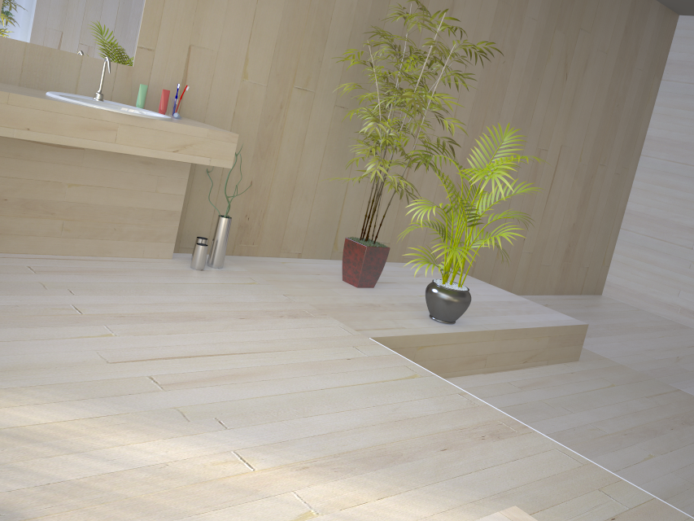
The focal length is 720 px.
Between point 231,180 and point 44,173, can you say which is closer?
point 44,173

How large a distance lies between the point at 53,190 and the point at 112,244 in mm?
430

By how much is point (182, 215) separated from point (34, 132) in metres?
1.25

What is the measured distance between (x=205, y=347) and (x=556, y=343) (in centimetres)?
260

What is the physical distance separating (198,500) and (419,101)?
9.07 ft

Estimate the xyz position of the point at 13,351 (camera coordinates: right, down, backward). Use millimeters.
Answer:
(-1088, 293, -2410)

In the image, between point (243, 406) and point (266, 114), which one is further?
point (266, 114)

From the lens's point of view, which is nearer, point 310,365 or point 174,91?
point 310,365

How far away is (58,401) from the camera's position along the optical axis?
7.04 feet

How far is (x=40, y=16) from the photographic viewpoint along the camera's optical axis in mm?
3332

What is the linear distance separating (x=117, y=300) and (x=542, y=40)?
4.23 metres

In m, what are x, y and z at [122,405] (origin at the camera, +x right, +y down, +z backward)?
(-0.67, 0.43, -2.21)

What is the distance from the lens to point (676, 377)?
16.6 ft

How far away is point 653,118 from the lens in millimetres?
7345

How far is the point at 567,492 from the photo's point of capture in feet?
7.57

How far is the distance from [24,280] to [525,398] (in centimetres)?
254

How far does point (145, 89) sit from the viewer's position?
3.68 meters

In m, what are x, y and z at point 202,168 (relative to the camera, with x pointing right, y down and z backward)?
(-0.83, -0.53, -4.13)

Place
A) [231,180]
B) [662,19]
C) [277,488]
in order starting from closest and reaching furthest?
[277,488]
[231,180]
[662,19]

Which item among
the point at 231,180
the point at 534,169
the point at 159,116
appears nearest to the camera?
the point at 159,116

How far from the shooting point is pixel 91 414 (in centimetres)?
211

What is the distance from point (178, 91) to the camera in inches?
153

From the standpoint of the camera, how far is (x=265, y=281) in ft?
13.2
